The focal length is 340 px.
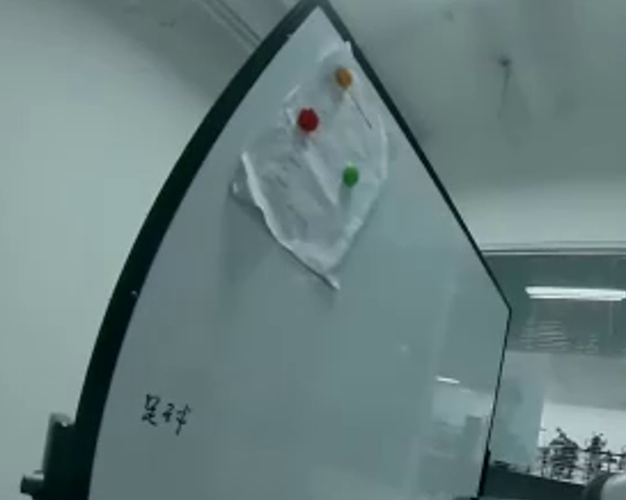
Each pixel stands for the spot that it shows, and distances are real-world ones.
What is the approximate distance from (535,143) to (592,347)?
168.0 cm

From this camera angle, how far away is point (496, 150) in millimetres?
2519

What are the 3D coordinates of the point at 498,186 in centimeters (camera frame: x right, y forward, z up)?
(130.2, 232.1, 52.1)

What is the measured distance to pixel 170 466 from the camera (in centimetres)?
32.1

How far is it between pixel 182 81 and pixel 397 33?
4.991 feet

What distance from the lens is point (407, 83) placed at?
288.3 cm

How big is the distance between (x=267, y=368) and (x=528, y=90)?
289.1 cm

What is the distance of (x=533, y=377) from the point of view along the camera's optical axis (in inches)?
59.81

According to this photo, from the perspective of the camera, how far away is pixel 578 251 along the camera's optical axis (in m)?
1.65

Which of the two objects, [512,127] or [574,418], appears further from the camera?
[512,127]

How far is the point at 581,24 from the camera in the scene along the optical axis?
1709mm

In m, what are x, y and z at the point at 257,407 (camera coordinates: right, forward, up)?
(-0.074, 0.402, -0.178)

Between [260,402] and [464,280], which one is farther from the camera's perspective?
[464,280]

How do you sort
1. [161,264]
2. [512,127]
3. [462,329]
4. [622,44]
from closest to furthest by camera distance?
[161,264]
[462,329]
[622,44]
[512,127]

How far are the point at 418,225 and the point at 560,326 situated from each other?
1.48m

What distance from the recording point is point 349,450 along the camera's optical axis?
0.50m

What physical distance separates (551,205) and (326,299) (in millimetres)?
2119

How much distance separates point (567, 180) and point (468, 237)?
1713 mm

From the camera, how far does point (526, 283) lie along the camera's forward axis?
1.81 m

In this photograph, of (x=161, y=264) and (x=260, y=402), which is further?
(x=260, y=402)

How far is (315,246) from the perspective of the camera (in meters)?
0.48

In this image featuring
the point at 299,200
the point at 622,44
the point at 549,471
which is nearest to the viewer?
the point at 299,200

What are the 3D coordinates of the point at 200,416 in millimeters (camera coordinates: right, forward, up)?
(-125, 353, -162)
